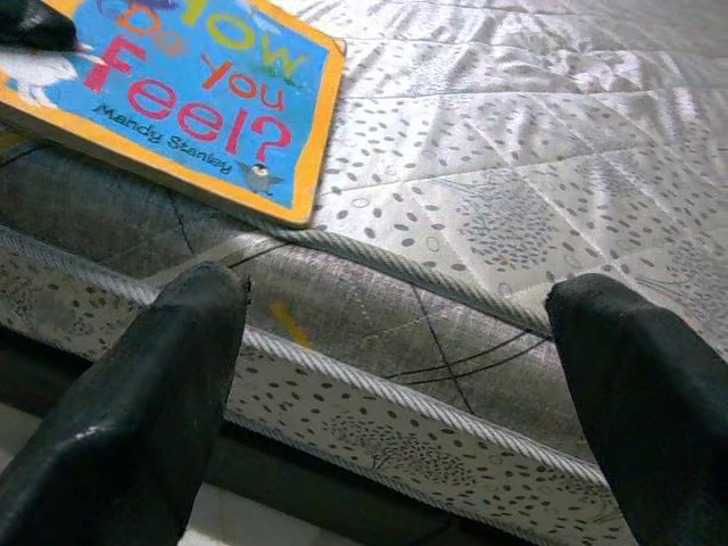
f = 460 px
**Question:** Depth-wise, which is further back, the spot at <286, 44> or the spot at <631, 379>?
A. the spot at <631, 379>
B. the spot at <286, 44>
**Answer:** B

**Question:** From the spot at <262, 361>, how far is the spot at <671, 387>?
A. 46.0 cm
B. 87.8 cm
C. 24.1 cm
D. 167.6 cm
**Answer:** C

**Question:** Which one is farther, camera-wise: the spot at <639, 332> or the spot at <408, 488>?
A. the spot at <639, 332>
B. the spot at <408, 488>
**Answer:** B

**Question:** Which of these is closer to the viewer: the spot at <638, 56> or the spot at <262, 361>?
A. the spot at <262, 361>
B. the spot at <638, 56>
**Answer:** A

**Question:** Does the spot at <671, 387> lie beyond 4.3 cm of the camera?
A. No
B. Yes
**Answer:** B

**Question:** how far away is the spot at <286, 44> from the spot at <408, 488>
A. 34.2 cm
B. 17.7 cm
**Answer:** A

